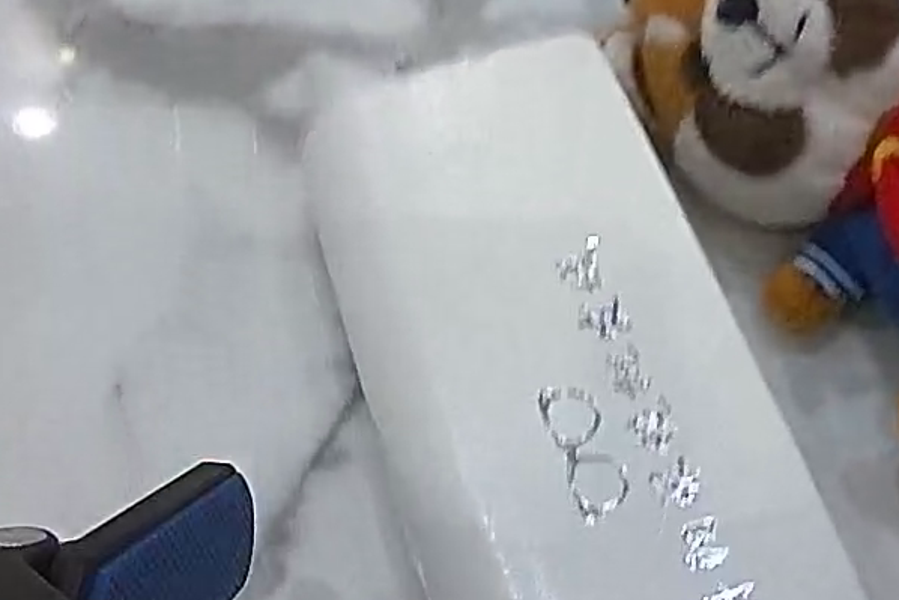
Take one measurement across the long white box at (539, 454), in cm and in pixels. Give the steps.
True size ≈ 6.0 cm
Endpoints: (390, 494), (771, 394)
Size in the image = √((771 − 390)² + (494 − 394)²) = 394 px
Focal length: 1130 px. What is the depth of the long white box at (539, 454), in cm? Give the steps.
Distance from the camera = focal length × true size / size in the image = 1130 × 6.0 / 394 = 17.2 cm
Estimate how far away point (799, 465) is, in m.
0.160
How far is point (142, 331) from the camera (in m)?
0.201
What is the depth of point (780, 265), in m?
0.199
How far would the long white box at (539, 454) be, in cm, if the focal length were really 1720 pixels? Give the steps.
Distance from the camera = focal length × true size / size in the image = 1720 × 6.0 / 394 = 26.2 cm
